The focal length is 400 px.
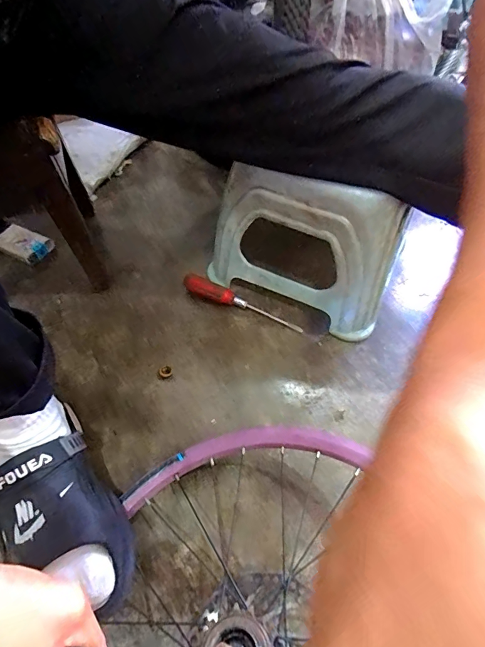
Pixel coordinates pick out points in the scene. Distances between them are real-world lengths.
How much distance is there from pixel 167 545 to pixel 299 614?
0.154 meters

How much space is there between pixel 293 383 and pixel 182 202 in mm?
444

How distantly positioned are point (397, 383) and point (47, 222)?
0.630m

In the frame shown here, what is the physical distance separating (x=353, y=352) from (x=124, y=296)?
373mm

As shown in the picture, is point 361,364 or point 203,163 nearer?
point 361,364

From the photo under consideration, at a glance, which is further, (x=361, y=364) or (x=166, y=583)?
(x=361, y=364)

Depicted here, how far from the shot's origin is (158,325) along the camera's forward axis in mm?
623

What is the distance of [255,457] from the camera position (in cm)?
50.8

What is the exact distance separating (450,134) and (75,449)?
51.5 cm

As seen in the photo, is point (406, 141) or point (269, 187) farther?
point (269, 187)

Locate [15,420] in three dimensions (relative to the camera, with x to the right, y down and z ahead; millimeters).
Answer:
(-222, 95, 395)

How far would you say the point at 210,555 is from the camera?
0.441m

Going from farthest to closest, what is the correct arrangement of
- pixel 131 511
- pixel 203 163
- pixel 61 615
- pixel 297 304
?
pixel 203 163 → pixel 297 304 → pixel 131 511 → pixel 61 615

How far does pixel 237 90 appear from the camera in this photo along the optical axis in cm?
46.0

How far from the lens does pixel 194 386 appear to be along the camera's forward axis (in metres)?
0.561

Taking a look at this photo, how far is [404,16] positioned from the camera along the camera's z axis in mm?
563

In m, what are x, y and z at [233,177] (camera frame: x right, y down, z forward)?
(-0.012, -0.188, 0.519)

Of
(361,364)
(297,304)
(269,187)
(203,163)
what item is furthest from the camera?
(203,163)

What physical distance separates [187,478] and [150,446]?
0.207ft

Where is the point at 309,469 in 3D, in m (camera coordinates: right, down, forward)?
(0.081, 0.178, 0.493)

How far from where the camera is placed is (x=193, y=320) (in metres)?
0.625

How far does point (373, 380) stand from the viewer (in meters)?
0.568

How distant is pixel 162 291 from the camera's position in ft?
2.168
